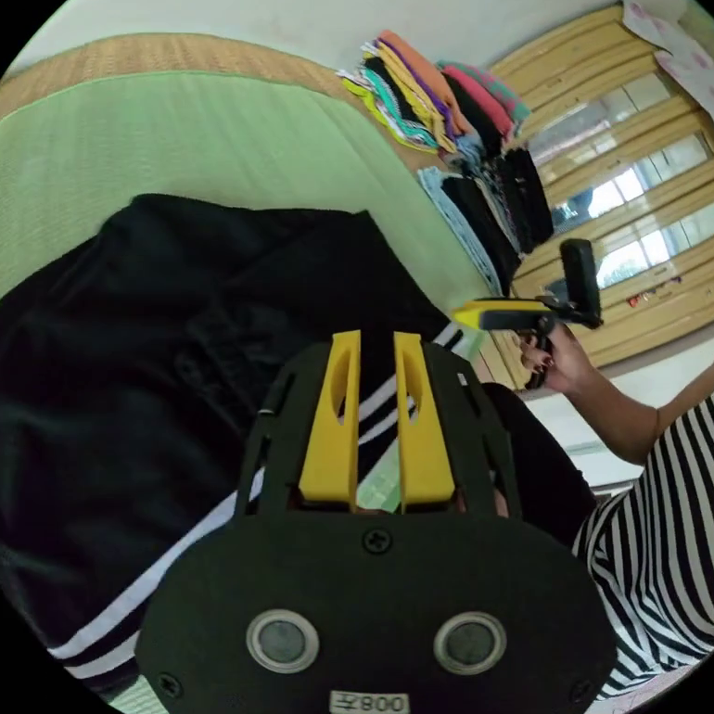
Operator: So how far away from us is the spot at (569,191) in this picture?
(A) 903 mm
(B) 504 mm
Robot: A
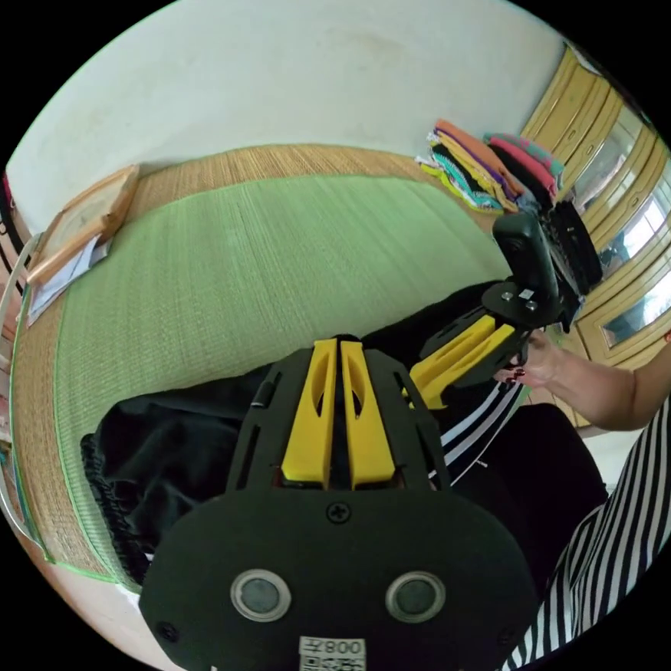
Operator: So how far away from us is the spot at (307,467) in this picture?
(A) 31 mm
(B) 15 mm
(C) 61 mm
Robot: C
